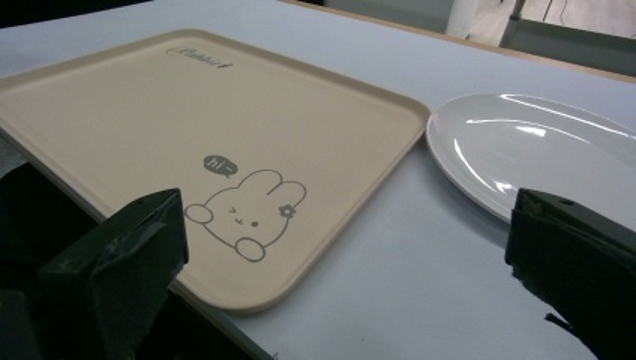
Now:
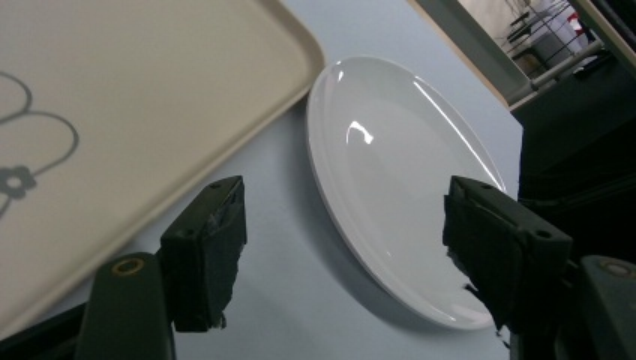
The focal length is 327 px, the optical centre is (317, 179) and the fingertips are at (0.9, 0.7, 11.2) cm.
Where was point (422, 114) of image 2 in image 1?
[530, 118]
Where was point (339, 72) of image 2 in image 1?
[440, 114]
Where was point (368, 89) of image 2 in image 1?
[469, 115]
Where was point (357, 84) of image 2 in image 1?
[458, 115]
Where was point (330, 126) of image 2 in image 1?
[448, 145]
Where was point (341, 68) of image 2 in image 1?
[441, 111]
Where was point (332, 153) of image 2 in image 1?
[454, 158]
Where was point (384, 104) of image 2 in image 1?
[488, 120]
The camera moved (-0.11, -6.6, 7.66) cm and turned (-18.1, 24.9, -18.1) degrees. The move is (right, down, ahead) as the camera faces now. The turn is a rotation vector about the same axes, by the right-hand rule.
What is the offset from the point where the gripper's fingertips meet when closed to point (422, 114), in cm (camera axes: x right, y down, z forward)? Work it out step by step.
In image 1: (530, 118)
Lens distortion: small
With the camera's turn undone = (530, 118) rotated by (18.1, -24.9, 18.1) degrees = (396, 67)
Shift in y = 67 − 114 = -47 px
Pixels from centre = 67 − 179 = -112 px
Depth = (focal length × move down − pixels from centre × move ahead) ÷ shift = (327 × (-6.6) − (-112) × 7.66) ÷ (-47) = (-2158.2 − (-857.92)) ÷ (-47) = -1300.28 ÷ (-47) = 27.7 cm
Right of the camera = (x − centre x) × depth ÷ focal length = (422 − 317) × 27.7 ÷ 327 = 8.9 cm
Down from the camera = (y − centre y) × depth ÷ focal length = (114 − 179) × 27.7 ÷ 327 = -5.5 cm
Offset = (right, down, depth) − fingertips = (8.9, -5.5, 27.7) − (0.9, 0.7, 11.2) = (8.0, -6.2, 16.5) cm
If I closed now, would that point be between the fingertips? no
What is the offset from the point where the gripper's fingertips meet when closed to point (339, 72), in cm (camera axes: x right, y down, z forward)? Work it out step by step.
In image 1: (440, 114)
Lens distortion: small
With the camera's turn undone = (440, 114) rotated by (18.1, -24.9, 18.1) degrees = (329, 28)
Shift in y = 28 − 72 = -44 px
Pixels from centre = 28 − 179 = -151 px
Depth = (focal length × move down − pixels from centre × move ahead) ÷ shift = (327 × (-6.6) − (-151) × 7.66) ÷ (-44) = (-2158.2 − (-1156.66)) ÷ (-44) = -1001.54 ÷ (-44) = 22.8 cm
Right of the camera = (x − centre x) × depth ÷ focal length = (339 − 317) × 22.8 ÷ 327 = 1.5 cm
Down from the camera = (y − centre y) × depth ÷ focal length = (72 − 179) × 22.8 ÷ 327 = -7.5 cm
Offset = (right, down, depth) − fingertips = (1.5, -7.5, 22.8) − (0.9, 0.7, 11.2) = (0.6, -8.2, 11.6) cm
If I closed now, would that point be between the fingertips? no
